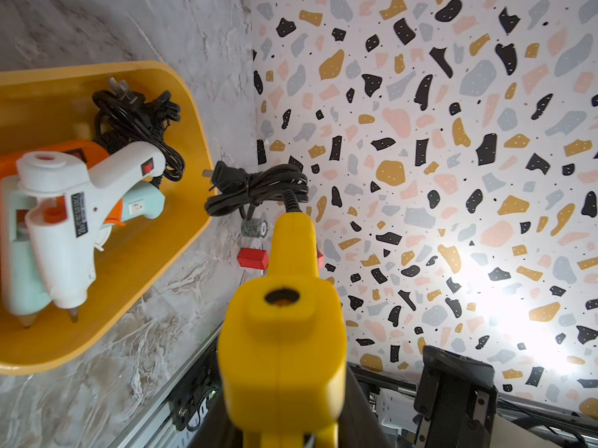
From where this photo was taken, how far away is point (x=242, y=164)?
Measured from the camera, point (x=242, y=164) is 511 millimetres away.
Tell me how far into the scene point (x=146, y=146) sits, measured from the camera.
The image puts point (x=146, y=146) at a depth of 213 millimetres.
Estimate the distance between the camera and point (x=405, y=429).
In this image, the depth of point (x=405, y=429) is roughly 61 millimetres.
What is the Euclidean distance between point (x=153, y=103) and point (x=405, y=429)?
The vector from point (x=153, y=103) to point (x=405, y=429) has a length of 262 millimetres.
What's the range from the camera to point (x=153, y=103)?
The image puts point (x=153, y=103) at a depth of 217 millimetres.
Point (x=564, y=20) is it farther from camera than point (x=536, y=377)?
no
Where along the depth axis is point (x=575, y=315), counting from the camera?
Relative to the camera, point (x=575, y=315) sits at a depth of 576 millimetres.
